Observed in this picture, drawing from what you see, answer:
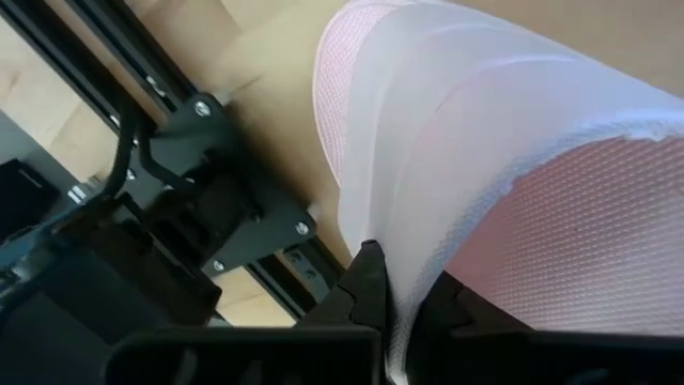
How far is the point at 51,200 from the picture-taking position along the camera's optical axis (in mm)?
1768

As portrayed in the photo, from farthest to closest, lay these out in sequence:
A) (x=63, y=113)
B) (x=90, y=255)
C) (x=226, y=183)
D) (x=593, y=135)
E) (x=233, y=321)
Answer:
1. (x=233, y=321)
2. (x=63, y=113)
3. (x=226, y=183)
4. (x=90, y=255)
5. (x=593, y=135)

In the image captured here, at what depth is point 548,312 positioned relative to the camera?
0.402 ft

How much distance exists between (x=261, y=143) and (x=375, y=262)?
0.189 m

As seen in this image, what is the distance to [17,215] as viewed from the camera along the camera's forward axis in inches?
64.94

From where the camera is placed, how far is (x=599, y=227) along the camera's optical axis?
109 mm

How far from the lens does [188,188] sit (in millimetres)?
216

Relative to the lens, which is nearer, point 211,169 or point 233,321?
point 211,169

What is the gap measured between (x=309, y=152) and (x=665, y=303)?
19.6 centimetres

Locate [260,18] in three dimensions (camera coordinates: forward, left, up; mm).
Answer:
(203, 50, 105)

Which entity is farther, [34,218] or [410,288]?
[34,218]

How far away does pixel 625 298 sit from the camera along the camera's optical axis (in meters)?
0.110

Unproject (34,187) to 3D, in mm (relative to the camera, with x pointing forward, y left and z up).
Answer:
(1718, 1561, 43)

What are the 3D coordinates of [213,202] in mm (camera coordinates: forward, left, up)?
(213, 82, -4)

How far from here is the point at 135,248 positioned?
155 mm

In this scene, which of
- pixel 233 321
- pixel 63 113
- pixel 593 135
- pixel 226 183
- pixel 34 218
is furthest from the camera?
pixel 34 218

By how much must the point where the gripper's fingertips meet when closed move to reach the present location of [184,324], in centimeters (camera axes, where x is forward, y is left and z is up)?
(5.0, 8.5, -4.0)

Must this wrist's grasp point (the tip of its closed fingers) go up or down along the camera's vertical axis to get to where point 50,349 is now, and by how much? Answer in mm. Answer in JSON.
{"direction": "down", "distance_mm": 36}

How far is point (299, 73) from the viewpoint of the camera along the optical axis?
214 mm

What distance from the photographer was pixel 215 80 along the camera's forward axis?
236 mm

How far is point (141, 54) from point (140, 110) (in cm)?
5.1

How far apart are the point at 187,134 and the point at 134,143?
0.138 ft

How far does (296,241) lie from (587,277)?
198 millimetres

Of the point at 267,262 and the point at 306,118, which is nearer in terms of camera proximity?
the point at 306,118

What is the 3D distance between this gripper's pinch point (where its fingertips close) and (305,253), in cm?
17.7

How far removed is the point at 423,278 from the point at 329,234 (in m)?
0.212

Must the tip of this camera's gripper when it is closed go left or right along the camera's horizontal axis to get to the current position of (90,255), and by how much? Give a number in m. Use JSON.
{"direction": "left", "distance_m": 0.112}
